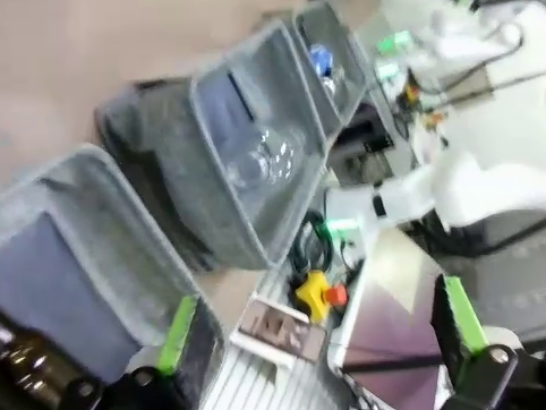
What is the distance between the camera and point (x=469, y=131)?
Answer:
approximately 293.8 cm
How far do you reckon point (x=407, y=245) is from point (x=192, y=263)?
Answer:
approximately 94.0 cm
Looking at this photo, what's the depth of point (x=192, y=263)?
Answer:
approximately 44.2 cm
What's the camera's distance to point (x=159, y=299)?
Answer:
approximately 37.0 cm
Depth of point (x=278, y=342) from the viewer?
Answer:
approximately 66.3 cm
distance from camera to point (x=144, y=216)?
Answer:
approximately 31.4 cm
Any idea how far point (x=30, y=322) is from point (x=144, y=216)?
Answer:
approximately 12.9 cm
